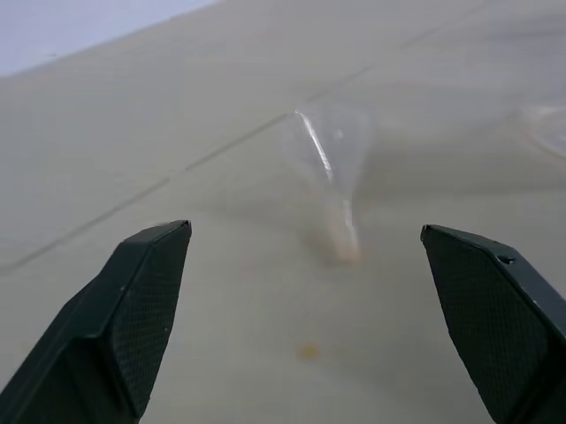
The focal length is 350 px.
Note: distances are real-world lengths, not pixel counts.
What's the straight distance from the point at (143, 252) over to the point at (441, 233)?
Answer: approximately 0.074 m
the point at (309, 345) vs the point at (441, 233), which is further away
Answer: the point at (309, 345)
Let me know the depth of the point at (170, 175).
Answer: approximately 0.261 m
